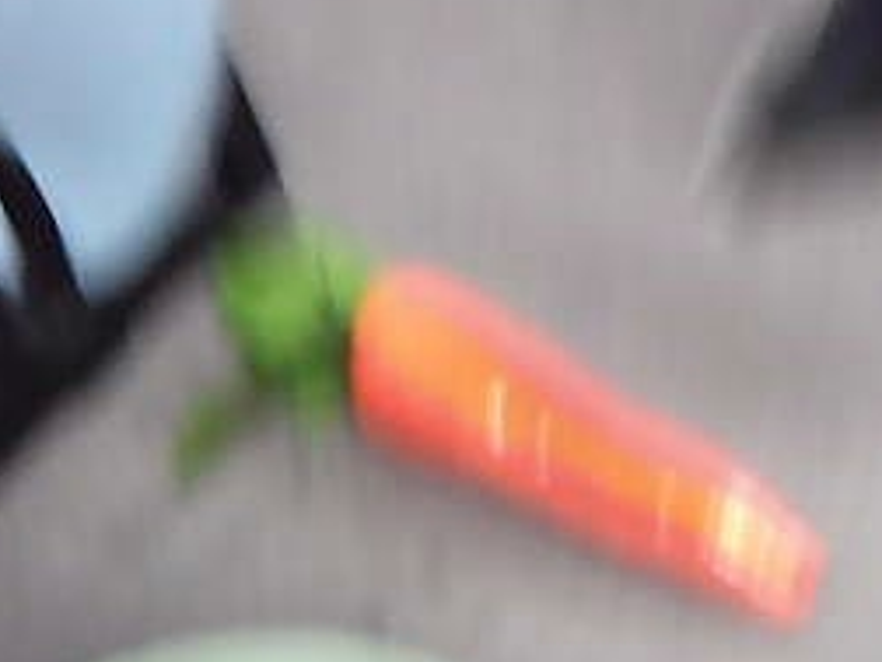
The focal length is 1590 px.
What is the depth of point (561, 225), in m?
0.495
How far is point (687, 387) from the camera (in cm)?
45.8
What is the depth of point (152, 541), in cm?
45.0
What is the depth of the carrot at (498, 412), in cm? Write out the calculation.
True size: about 14.8 cm
Edges: (239, 347), (755, 478)
Size in pixels = sqrt((755 - 239)^2 + (478 - 347)^2) = 532 px
Distance = focal length * true size / size in pixels = 1590 * 14.8 / 532 = 44.2 cm
